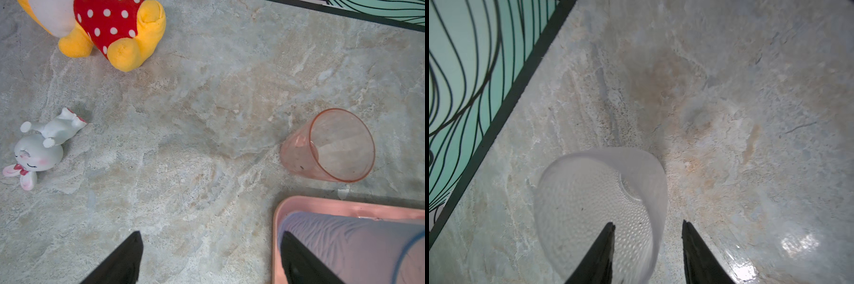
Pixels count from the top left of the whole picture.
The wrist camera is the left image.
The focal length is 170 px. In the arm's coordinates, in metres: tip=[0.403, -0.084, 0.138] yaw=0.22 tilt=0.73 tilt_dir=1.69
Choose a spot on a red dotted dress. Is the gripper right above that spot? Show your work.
Red dotted dress: at (98, 19)
Spot straight below the gripper: (201, 212)
Error right in the image ≈ -0.125 m
Error up in the image ≈ 0.209 m
Image right, in the arm's axes = (cos(yaw), sin(yaw)) = (cos(0.22), sin(0.22)) = (0.976, 0.218)
Image up, in the arm's axes = (-sin(yaw), cos(yaw)) = (-0.218, 0.976)
Move = error right × image right + error up × image up = -0.125 × (0.976, 0.218) + 0.209 × (-0.218, 0.976) = (-0.168, 0.177) m
Target = tip + move = (0.403, -0.084) + (-0.168, 0.177) = (0.235, 0.093) m
Distance to move = √((-0.168)² + 0.177²) = 0.244 m
Lined up (within 0.02 m)? 0.244 ≥ 0.02, so no
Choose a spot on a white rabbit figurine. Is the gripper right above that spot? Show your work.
White rabbit figurine: at (41, 148)
Spot straight below the gripper: (201, 212)
Error right in the image ≈ -0.179 m
Error up in the image ≈ 0.069 m
Image right, in the arm's axes = (cos(yaw), sin(yaw)) = (cos(0.22), sin(0.22)) = (0.976, 0.218)
Image up, in the arm's axes = (-sin(yaw), cos(yaw)) = (-0.218, 0.976)
Move = error right × image right + error up × image up = -0.179 × (0.976, 0.218) + 0.069 × (-0.218, 0.976) = (-0.190, 0.028) m
Target = tip + move = (0.403, -0.084) + (-0.190, 0.028) = (0.213, -0.056) m
Distance to move = √((-0.190)² + 0.028²) = 0.192 m
Lined up (within 0.02 m)? 0.192 ≥ 0.02, so no
